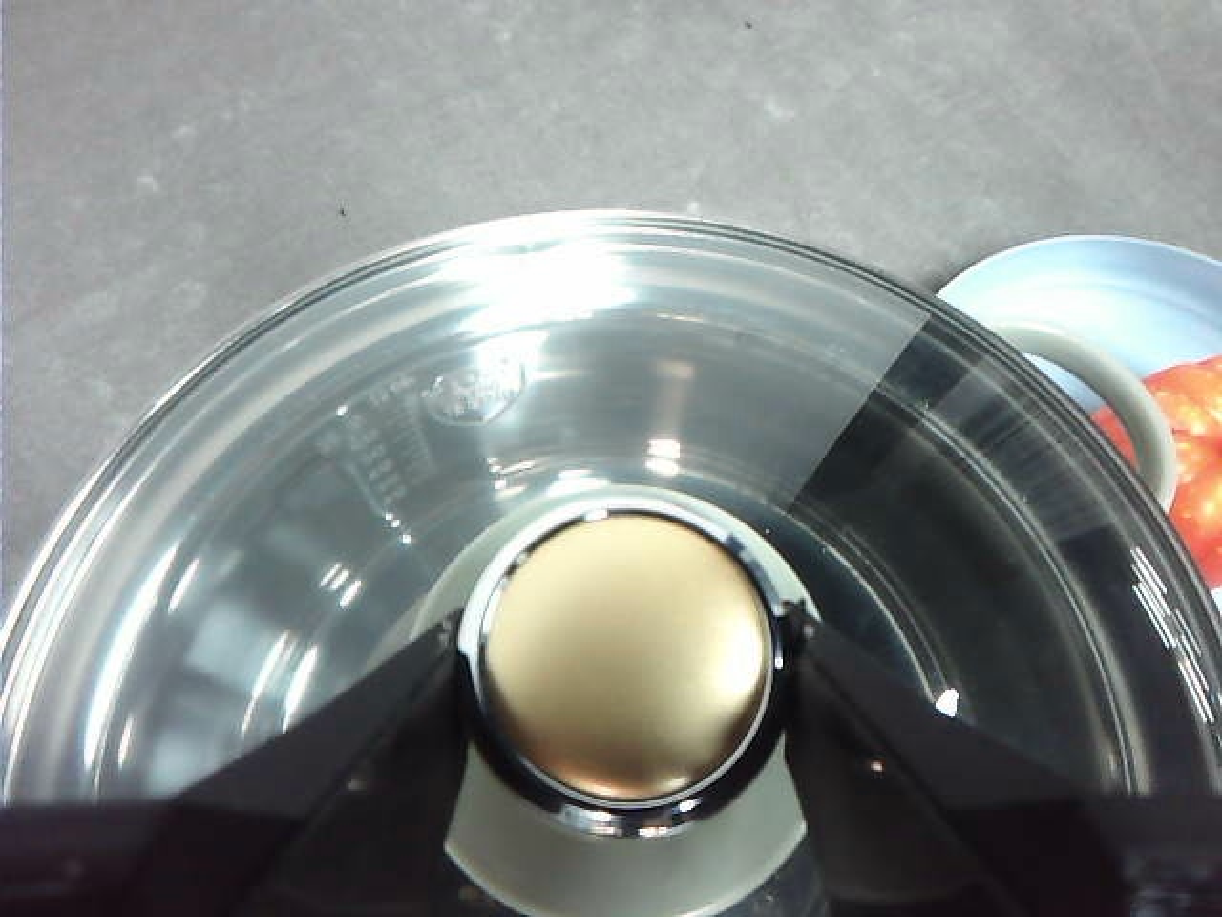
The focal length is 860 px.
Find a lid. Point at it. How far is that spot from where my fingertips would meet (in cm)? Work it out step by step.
Where the fingertips would meet: pixel (624, 635), depth ≈ 13.3 cm
Lid: pixel (333, 486), depth ≈ 22.2 cm
Forward = object depth - fingertip depth = 22.2 - 13.3 = 8.9 cm
Right of the fingertips ≈ -7.5 cm
Down from the fingertips ≈ -2.0 cm
Straight-line distance = √(forward² + right² + down²) = √(8.9² + (-7.5)² + (-2.0)²) = 11.8 cm
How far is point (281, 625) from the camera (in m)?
0.218
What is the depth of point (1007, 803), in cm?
7.6
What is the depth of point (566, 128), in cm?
41.6
